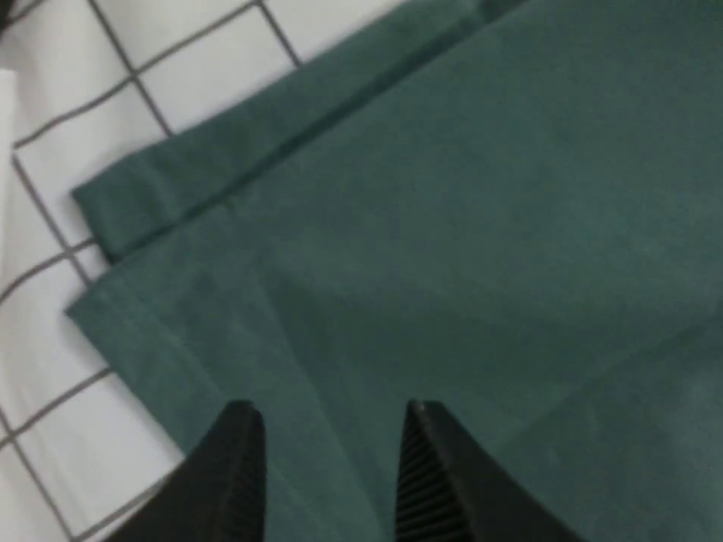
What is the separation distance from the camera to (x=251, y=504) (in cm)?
9.7

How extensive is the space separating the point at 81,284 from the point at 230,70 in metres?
0.088

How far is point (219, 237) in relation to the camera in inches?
8.90

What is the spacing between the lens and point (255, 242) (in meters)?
0.227

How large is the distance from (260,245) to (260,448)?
0.131 m

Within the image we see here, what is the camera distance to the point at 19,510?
0.221 metres

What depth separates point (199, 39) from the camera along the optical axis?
0.760 feet

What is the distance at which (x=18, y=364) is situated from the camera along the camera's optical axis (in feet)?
0.707

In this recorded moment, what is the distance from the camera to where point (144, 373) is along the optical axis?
0.729 feet

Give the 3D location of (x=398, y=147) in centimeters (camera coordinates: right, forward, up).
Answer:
(1.2, 22.9, 4.1)

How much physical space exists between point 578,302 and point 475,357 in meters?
0.038

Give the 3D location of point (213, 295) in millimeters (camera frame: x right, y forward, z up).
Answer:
(-50, 226, -8)

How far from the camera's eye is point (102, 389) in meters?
0.220

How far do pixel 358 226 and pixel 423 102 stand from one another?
0.047m

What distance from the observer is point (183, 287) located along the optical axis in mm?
226

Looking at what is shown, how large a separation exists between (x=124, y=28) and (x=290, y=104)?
64 mm

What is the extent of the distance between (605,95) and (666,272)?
0.061 metres

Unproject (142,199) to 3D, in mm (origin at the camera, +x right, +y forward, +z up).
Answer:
(-74, 225, 24)
